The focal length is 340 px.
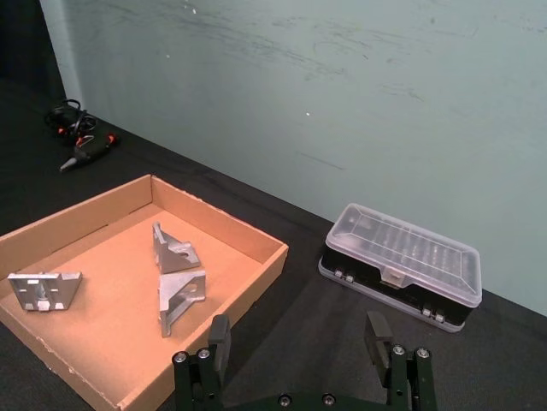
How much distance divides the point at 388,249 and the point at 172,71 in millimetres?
736

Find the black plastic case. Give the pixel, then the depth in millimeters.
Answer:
(401,265), 333 millimeters

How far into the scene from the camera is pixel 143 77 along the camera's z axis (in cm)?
91.3

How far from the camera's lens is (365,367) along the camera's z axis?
0.936 ft

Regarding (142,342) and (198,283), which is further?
(198,283)

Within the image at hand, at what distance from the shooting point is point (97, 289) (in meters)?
0.31

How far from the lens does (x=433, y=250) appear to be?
0.36m

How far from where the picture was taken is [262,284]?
0.32 meters

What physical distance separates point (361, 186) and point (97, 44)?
2.763 feet

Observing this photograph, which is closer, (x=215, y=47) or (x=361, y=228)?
(x=361, y=228)

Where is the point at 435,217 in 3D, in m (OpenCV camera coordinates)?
(0.319, 0.021, 0.657)

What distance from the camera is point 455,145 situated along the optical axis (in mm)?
585

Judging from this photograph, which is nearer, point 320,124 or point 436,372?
point 436,372

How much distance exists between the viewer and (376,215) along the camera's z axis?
15.72 inches

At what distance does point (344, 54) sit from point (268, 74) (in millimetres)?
171

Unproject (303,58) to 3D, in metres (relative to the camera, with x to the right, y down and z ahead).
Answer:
(0.061, -0.291, 0.661)

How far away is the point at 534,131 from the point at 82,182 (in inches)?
26.37

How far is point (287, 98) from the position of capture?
716mm
